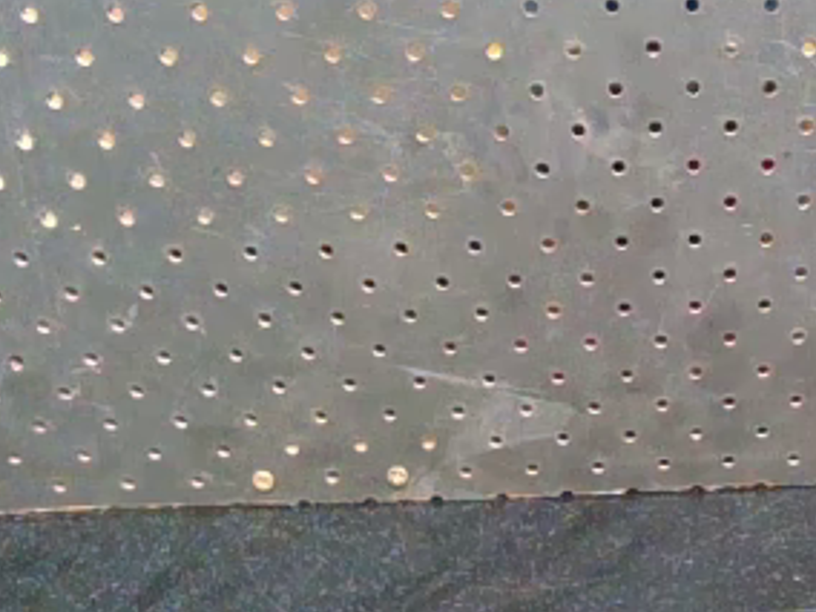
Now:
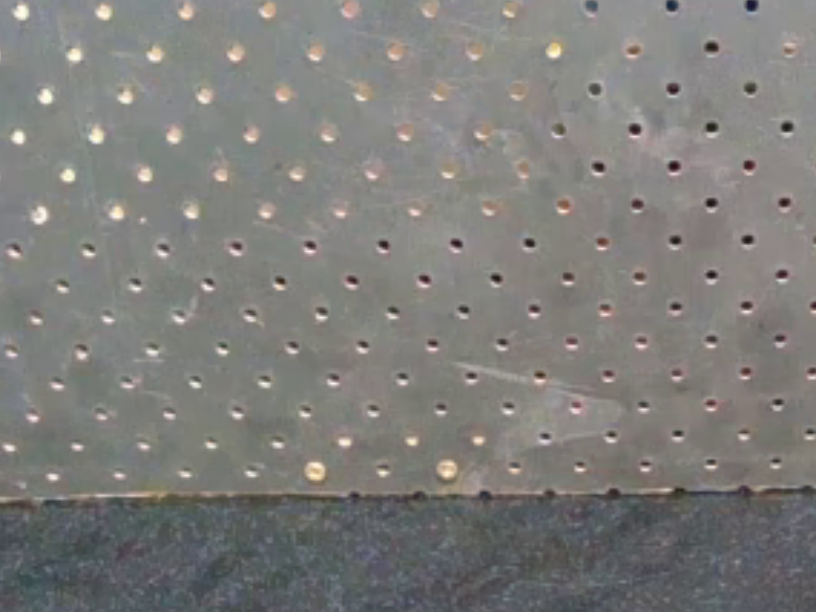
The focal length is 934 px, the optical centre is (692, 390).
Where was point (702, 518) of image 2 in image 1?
[655, 519]
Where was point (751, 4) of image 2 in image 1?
[691, 3]
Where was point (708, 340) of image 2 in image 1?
[657, 340]
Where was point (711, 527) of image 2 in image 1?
[664, 527]
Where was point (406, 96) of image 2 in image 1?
[345, 99]
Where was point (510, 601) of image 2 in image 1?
[461, 607]
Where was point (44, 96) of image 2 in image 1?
out of view
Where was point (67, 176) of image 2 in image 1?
out of view
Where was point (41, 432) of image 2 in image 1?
out of view
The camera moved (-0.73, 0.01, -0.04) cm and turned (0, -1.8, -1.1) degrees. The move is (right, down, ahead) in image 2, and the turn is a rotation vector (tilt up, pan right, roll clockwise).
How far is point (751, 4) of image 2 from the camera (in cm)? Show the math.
Same point in image 1: (691, 3)
Lens distortion: small
Corrected for the turn = (691, 3) rotated by (0, 1.8, 1.1) degrees = (728, 3)
Disparity in x = 728 − 751 = -23 px
Pixels from centre = 728 − 692 = 36 px
Depth = (focal length × move right − pixels from centre × move ahead) / disparity = (934 × (-0.73) − 36 × (-0.04)) / (-23) = (-681.82 − (-1.44)) / (-23) = -680.38 / (-23) = 29.6 cm
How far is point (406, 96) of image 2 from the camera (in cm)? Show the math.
Same point in image 1: (345, 99)
Lens distortion: small
Corrected for the turn = (345, 99) rotated by (0, 1.8, 1.1) degrees = (384, 96)
Disparity in x = 384 − 406 = -22 px
Pixels from centre = 384 − 692 = -308 px
Depth = (focal length × move right − pixels from centre × move ahead) / disparity = (934 × (-0.73) − (-308) × (-0.04)) / (-22) = (-681.82 − 12.32) / (-22) = -694.14 / (-22) = 31.6 cm
